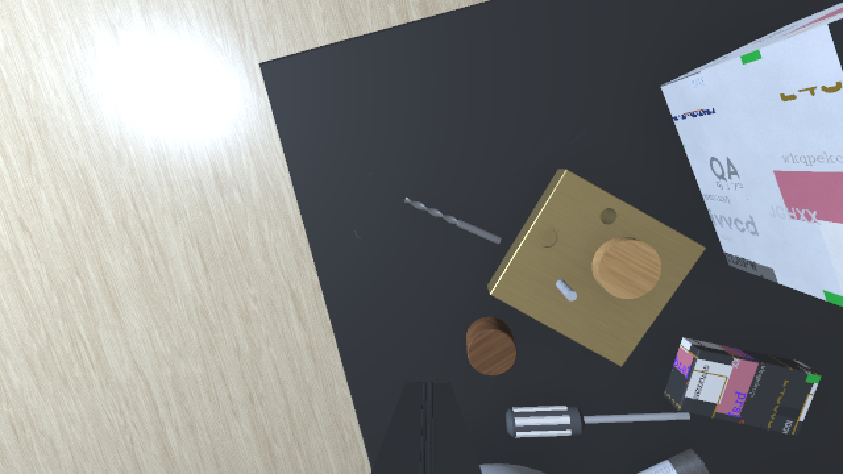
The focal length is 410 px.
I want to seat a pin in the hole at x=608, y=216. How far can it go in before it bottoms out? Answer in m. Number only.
0.016
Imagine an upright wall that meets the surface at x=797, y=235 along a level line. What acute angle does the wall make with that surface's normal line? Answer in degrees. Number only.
90
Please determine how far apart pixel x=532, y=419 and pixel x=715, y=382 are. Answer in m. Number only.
0.118
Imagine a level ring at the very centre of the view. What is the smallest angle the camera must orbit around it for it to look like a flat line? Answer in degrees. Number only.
79
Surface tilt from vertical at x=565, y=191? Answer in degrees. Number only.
90
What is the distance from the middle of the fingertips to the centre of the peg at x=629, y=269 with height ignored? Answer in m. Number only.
0.113
